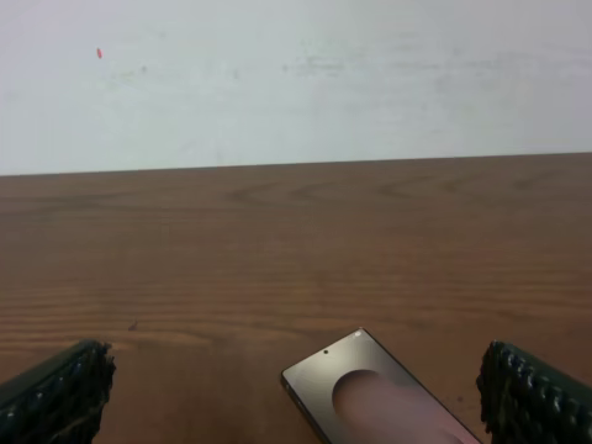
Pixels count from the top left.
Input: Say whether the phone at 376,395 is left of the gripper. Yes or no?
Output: No
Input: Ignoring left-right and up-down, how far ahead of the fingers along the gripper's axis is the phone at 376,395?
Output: 114mm
